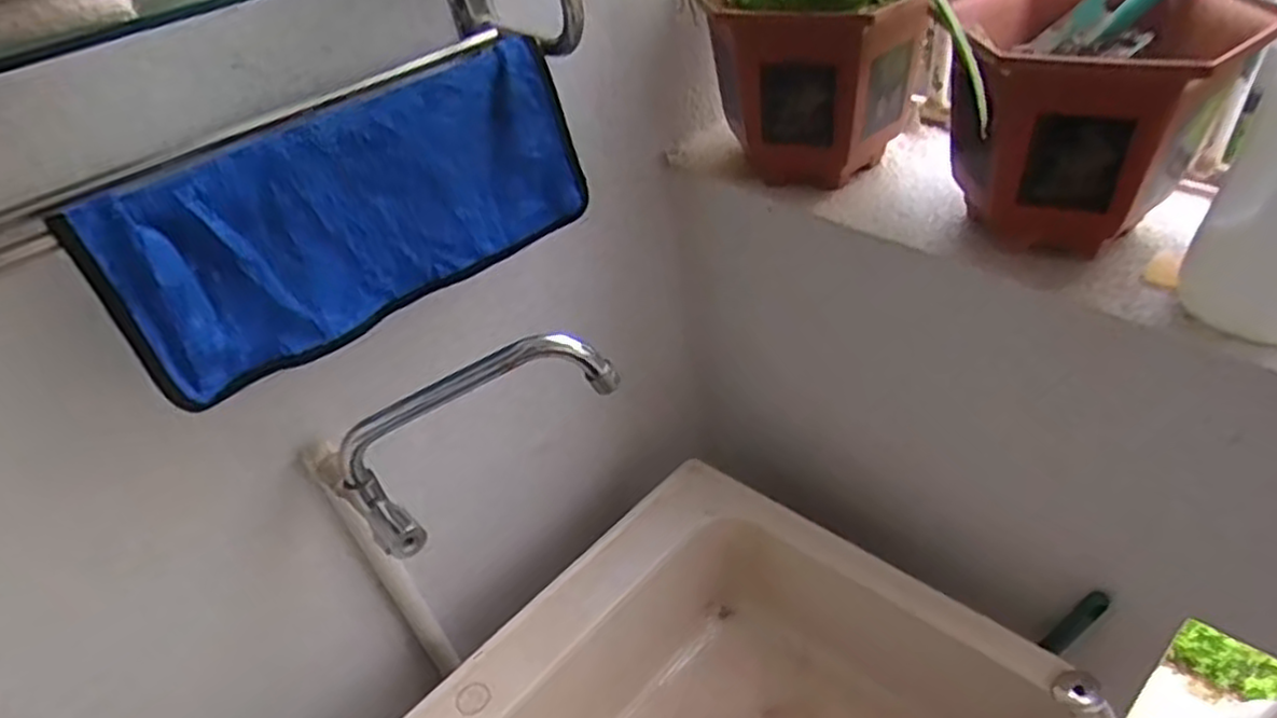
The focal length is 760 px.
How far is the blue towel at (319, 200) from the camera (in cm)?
55.2
